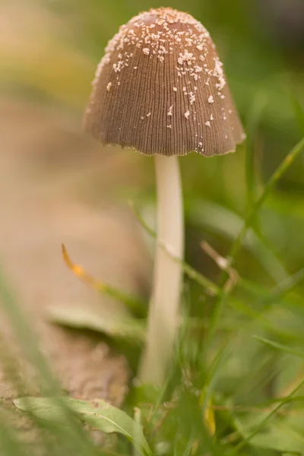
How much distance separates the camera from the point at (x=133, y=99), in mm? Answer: 131
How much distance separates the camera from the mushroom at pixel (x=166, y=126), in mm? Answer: 129
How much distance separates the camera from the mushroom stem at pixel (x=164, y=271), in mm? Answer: 152
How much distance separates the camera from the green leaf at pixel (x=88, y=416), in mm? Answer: 125
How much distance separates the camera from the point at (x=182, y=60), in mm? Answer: 130
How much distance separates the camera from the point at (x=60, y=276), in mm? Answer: 187
